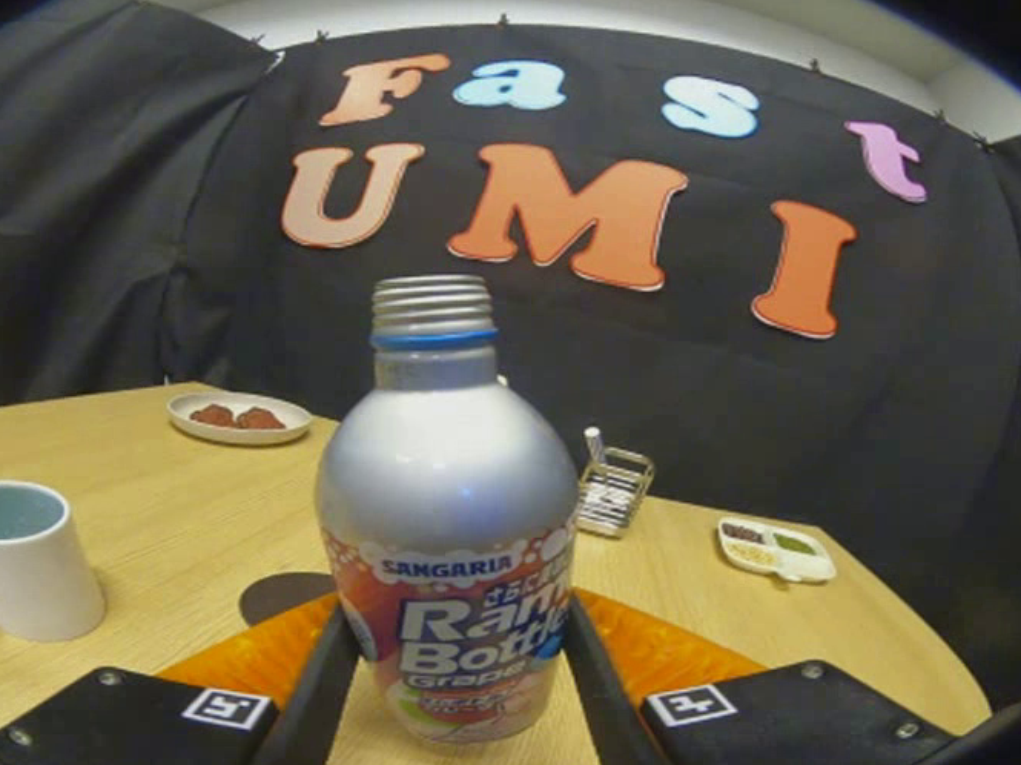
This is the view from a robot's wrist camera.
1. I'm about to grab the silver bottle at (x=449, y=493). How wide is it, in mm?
Around 57 millimeters.
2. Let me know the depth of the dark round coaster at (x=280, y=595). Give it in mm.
Around 329 millimeters.
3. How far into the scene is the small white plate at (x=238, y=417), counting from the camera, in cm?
Around 67.9 centimeters.
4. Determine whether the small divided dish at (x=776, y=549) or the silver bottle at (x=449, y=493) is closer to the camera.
The silver bottle.
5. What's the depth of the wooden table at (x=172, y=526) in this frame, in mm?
Around 381 millimeters.
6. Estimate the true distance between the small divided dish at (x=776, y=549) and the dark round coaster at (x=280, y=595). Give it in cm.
Around 60.2 centimeters.
